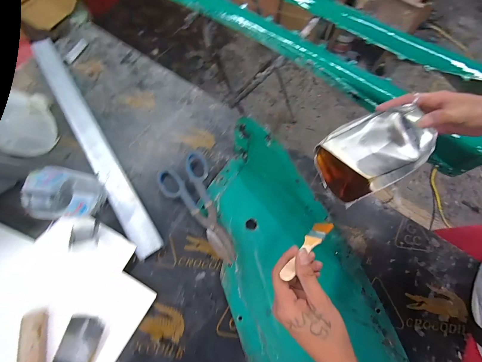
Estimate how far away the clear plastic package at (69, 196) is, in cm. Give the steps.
Opposite edges: (20, 193), (106, 193)
Real span parallel to the image plane ≈ 16.1 cm
Apparent span = 106 - 20 = 86 px
Focal length ≈ 230 px
Depth = focal length * real span / apparent span = 230 * 16.1 / 86 = 43.1 cm
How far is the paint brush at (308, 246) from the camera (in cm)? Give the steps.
Opposite edges: (326, 222), (282, 279)
Real span parallel to the image plane ≈ 10.6 cm
Apparent span = sqrt((326 - 282)^2 + (279 - 222)^2) = 72 px
Depth = focal length * real span / apparent span = 230 * 10.6 / 72 = 33.9 cm
